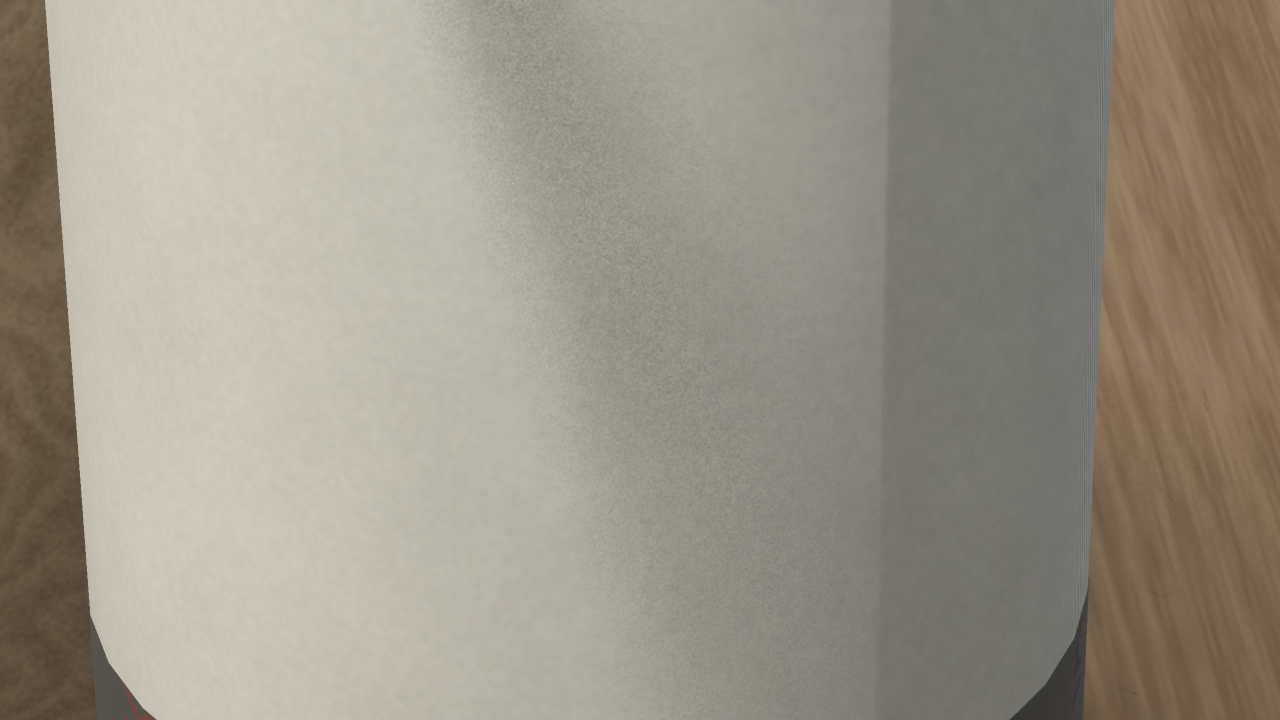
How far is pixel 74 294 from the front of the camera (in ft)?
1.377

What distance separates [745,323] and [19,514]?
111 mm

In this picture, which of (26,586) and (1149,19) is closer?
(26,586)

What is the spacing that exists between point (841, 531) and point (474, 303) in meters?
0.037

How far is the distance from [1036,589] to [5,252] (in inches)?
4.04

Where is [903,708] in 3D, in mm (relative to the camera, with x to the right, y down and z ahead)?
(21, 28, 414)

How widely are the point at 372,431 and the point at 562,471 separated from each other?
15mm

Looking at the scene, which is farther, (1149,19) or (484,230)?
(1149,19)

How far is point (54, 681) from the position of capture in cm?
48.6

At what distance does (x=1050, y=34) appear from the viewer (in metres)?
0.395

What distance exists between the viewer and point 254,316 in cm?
39.4

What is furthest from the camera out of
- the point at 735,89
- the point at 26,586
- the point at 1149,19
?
the point at 1149,19

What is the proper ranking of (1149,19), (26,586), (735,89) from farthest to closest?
(1149,19)
(26,586)
(735,89)

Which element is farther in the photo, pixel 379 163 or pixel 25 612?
pixel 25 612

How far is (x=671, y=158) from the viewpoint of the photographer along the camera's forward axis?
0.379m

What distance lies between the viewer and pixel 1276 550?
0.733m

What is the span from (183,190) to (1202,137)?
0.466 meters

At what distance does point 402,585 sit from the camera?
15.74 inches

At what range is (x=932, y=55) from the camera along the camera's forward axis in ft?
1.260

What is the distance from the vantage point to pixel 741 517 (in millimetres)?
396

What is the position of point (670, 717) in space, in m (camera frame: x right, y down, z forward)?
(0.002, 0.028, 0.404)

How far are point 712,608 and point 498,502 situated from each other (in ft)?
0.065

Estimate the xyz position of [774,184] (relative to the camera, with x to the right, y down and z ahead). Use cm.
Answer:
(1.0, -1.3, 38.2)
